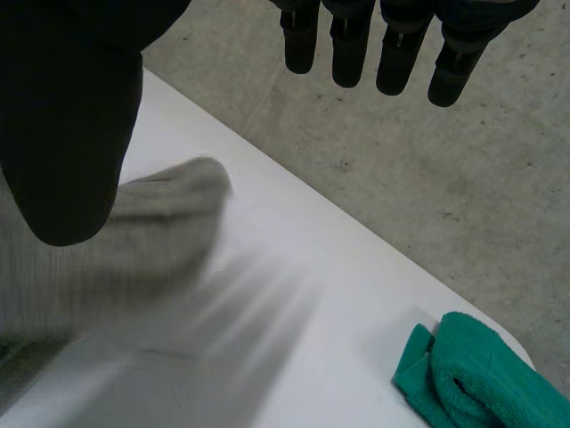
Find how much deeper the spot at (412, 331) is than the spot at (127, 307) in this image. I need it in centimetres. 18.0
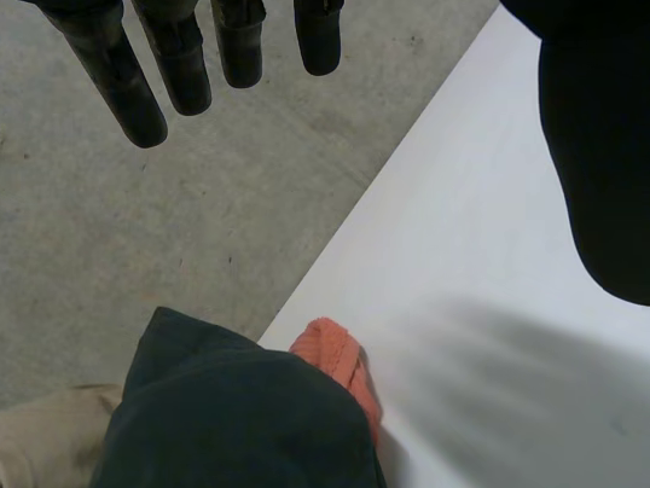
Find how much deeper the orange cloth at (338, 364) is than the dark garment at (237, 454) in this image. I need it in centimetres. 15.7
